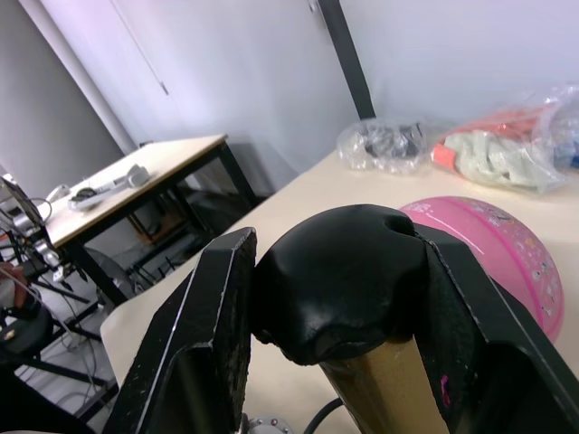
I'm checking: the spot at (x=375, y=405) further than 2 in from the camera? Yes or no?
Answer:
Yes.
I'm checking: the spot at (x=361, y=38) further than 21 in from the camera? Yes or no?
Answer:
Yes.
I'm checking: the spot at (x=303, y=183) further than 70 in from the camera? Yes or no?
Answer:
No.
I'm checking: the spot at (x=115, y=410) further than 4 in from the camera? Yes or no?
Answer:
No.
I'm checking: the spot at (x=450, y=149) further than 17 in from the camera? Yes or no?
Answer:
Yes.
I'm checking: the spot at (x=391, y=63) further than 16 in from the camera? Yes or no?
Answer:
Yes.
